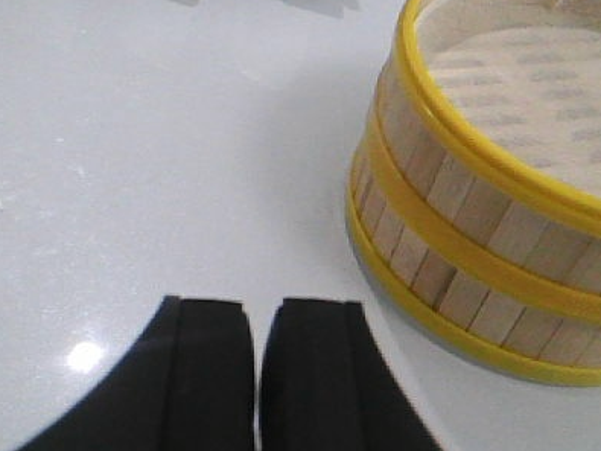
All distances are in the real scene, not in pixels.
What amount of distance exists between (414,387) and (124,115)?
252 millimetres

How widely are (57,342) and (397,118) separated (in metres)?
0.202

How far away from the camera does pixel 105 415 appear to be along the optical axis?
0.083m

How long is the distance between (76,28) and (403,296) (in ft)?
1.031

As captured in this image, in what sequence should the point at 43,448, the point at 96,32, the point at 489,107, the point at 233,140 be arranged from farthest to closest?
the point at 96,32, the point at 233,140, the point at 489,107, the point at 43,448

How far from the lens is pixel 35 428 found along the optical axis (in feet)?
1.108

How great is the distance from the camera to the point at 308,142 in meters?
0.499

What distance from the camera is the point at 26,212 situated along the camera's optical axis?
0.418m

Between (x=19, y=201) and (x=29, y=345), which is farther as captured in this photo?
(x=19, y=201)

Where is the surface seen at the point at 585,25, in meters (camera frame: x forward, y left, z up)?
(0.461, -0.173, 0.122)

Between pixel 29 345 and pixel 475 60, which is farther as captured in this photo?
pixel 475 60

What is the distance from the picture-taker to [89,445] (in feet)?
0.253

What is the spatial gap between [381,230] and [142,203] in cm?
14.1

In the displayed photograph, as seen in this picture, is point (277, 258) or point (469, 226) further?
point (277, 258)

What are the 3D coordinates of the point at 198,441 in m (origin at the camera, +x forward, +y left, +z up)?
(0.082, 0.011, -0.023)

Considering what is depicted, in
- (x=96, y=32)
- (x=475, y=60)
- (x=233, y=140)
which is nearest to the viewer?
(x=475, y=60)

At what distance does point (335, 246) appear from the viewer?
1.446 feet

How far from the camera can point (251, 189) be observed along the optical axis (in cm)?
46.0

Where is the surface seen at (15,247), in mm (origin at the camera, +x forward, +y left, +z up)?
(401, 155, -12)

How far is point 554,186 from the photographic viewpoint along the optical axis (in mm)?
313

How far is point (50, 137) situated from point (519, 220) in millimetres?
288

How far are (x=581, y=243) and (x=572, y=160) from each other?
73mm

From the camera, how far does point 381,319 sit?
0.412 m
